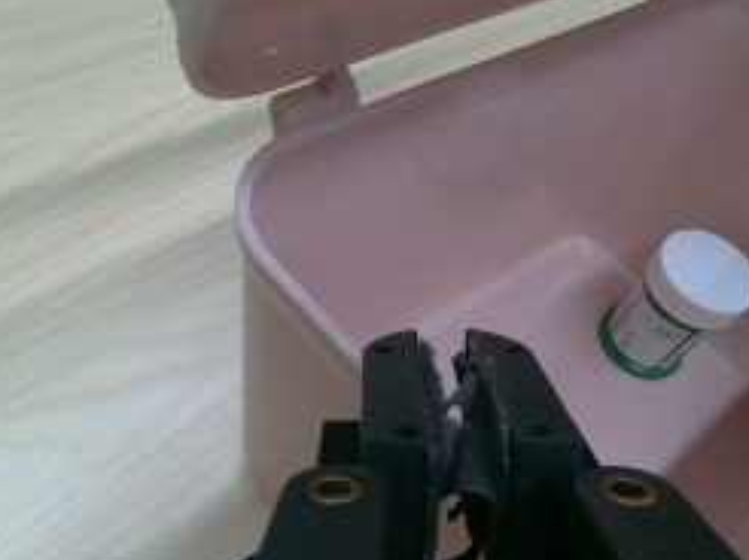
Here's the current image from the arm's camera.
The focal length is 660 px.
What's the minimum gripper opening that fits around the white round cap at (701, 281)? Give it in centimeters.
about 4 cm
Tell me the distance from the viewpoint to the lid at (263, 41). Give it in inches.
about 5 in
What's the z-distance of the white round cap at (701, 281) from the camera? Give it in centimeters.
about 25 cm
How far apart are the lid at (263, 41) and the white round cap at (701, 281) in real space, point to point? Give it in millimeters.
about 188 mm
